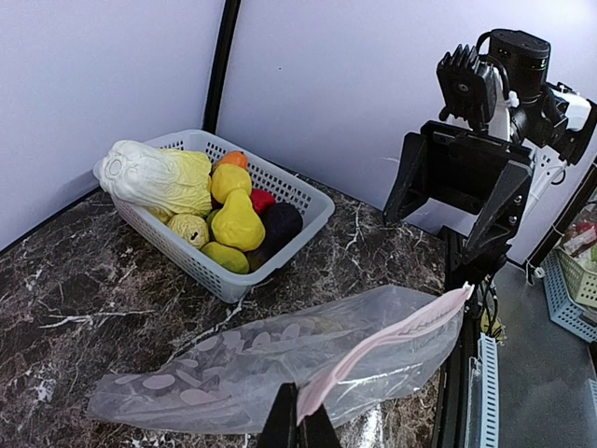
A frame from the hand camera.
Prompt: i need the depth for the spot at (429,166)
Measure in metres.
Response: Around 0.254 metres

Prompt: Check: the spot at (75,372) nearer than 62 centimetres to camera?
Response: Yep

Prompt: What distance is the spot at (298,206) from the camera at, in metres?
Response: Around 0.564 metres

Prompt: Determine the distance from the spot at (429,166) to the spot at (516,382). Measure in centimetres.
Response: Around 47.6 centimetres

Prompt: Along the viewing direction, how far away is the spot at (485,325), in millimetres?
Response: Around 533 millimetres

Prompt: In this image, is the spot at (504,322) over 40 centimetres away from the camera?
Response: Yep

